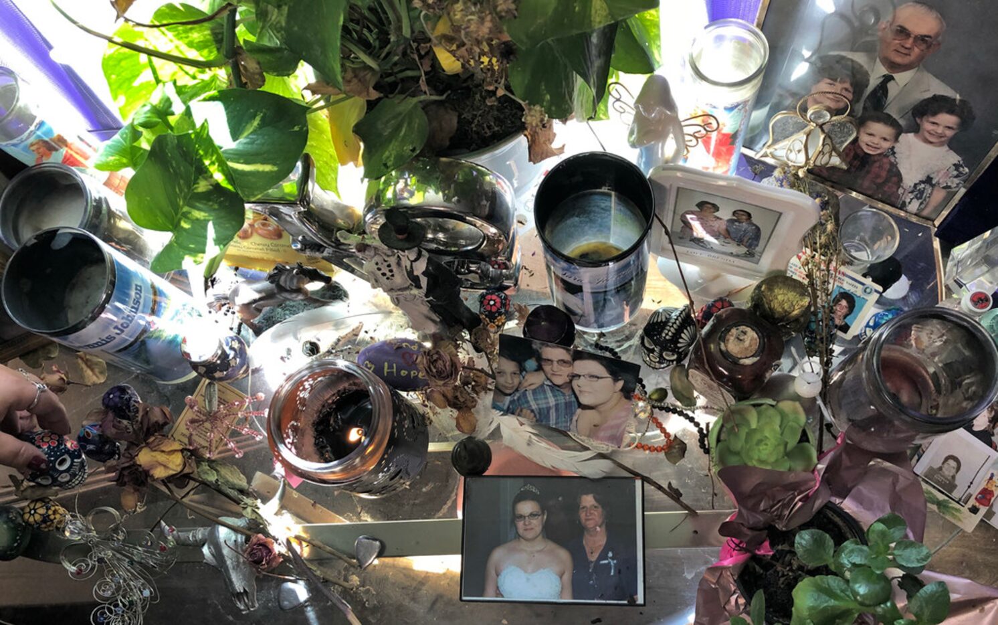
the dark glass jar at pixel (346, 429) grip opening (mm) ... 99
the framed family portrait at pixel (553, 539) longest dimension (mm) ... 147
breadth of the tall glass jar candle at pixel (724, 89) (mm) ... 61
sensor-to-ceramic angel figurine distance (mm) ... 876
